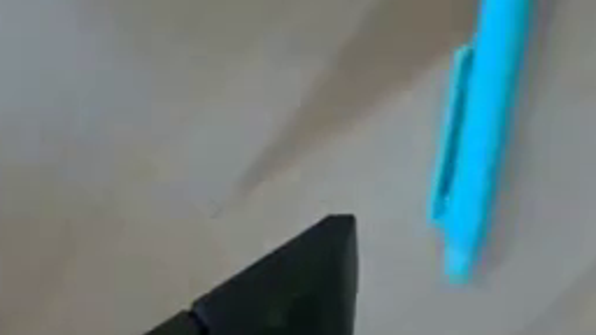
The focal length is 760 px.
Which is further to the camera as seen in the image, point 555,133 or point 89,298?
point 89,298

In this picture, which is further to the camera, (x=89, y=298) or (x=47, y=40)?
(x=89, y=298)

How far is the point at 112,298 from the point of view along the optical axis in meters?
0.174

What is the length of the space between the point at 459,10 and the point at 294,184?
49 millimetres

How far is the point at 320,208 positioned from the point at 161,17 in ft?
0.163

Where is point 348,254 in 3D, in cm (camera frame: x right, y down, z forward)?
(0.7, 1.1, 9.7)

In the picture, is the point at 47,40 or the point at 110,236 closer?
the point at 47,40

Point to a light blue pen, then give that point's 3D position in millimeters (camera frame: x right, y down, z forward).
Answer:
[501, 3], at (38, -31, 135)

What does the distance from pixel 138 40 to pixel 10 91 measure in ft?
0.085

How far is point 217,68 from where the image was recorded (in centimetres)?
14.7

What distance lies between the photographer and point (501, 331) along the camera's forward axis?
0.581 feet

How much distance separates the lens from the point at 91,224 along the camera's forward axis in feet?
0.541

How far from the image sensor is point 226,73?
0.482 ft

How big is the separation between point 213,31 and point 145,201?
0.039 m

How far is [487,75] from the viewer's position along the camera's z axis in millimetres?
143

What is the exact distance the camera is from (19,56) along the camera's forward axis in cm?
14.8

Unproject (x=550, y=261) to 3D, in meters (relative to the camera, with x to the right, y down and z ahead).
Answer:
(0.058, 0.022, 0.167)

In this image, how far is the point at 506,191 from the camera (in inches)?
6.21
